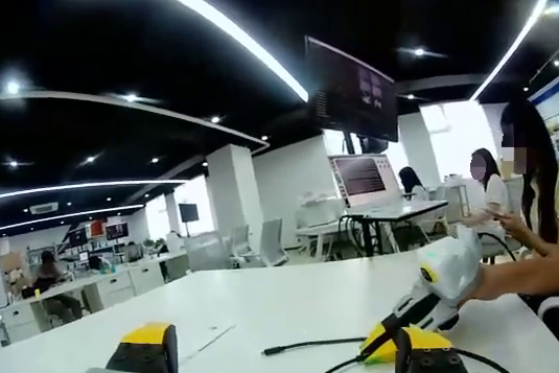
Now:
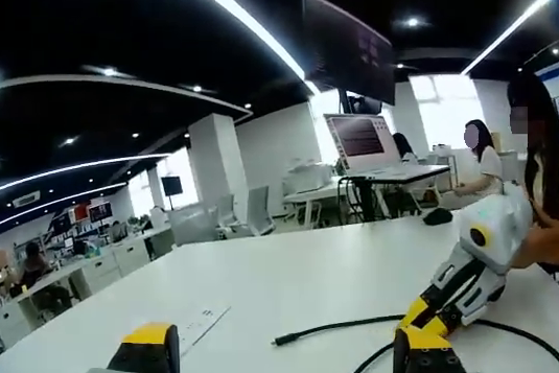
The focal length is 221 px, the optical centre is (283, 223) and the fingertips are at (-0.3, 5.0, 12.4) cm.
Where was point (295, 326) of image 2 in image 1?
[284, 342]
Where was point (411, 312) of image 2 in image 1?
[371, 335]
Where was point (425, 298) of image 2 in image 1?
[385, 324]
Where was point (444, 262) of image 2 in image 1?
[406, 295]
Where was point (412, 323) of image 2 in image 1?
[370, 344]
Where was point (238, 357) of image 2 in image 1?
[234, 362]
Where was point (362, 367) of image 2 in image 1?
out of view
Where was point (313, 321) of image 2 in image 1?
[300, 338]
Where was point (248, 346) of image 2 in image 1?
[244, 354]
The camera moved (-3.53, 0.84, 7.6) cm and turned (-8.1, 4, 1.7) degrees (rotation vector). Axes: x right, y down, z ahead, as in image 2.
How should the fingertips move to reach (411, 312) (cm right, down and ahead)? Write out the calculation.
In image 1: (371, 335)
Lens distortion: too large to triangulate
Depth ≈ 20.1 cm
Right of the camera ≈ 14.2 cm
Down from the camera ≈ 9.9 cm
From the fingertips = (right, down, depth) - fingertips = (14.2, 9.9, 20.1) - (-0.3, 5.0, 12.4) = (14.5, 4.9, 7.7) cm
Between the fingers? no
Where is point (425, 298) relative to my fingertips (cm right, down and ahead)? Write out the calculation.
In image 1: (385, 324)
Lens distortion: too large to triangulate
Depth ≈ 19.9 cm
Right of the camera ≈ 15.9 cm
Down from the camera ≈ 8.3 cm
From the fingertips = (right, down, depth) - fingertips = (15.9, 8.3, 19.9) - (-0.3, 5.0, 12.4) = (16.2, 3.3, 7.5) cm
Between the fingers? no
